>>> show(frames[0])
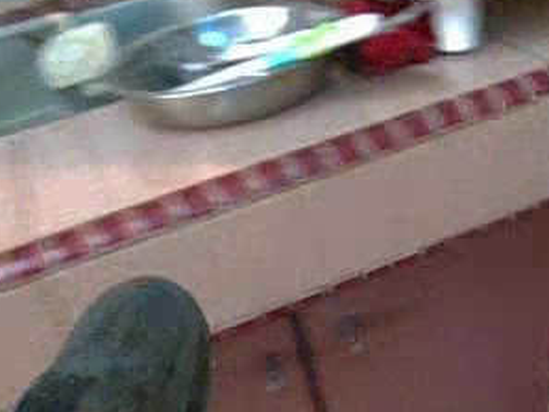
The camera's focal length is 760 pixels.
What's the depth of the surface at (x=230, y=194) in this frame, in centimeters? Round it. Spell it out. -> Thirty-six centimetres
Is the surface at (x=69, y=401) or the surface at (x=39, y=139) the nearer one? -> The surface at (x=69, y=401)
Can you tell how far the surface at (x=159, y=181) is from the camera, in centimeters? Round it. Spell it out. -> Thirty-eight centimetres
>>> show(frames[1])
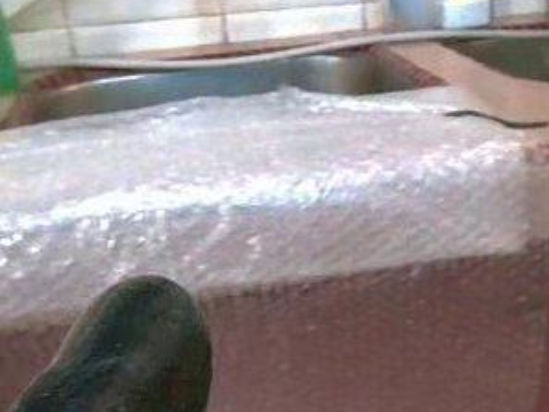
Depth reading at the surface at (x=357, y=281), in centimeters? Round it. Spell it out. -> Fifty-two centimetres
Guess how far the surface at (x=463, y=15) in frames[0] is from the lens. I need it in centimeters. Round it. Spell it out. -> Forty-three centimetres
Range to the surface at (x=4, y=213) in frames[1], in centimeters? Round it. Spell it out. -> Forty-nine centimetres
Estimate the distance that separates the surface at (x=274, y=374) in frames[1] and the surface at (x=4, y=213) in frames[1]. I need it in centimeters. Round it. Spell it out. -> Twenty-two centimetres
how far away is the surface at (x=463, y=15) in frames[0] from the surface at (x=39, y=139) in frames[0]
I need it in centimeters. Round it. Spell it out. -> Twenty-six centimetres
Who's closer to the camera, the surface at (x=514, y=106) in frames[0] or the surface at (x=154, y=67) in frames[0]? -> The surface at (x=514, y=106) in frames[0]
